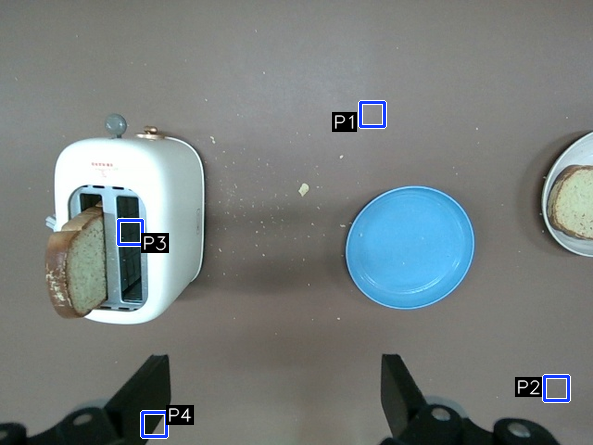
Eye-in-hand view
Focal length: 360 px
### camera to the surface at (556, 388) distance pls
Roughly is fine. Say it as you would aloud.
sixty-three centimetres

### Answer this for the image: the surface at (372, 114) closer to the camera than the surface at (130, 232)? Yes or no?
no

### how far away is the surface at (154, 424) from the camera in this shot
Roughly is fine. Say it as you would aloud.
thirteen centimetres

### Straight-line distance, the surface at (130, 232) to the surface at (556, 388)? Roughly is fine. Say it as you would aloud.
seventy-four centimetres

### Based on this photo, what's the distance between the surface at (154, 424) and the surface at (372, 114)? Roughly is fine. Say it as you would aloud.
forty-nine centimetres

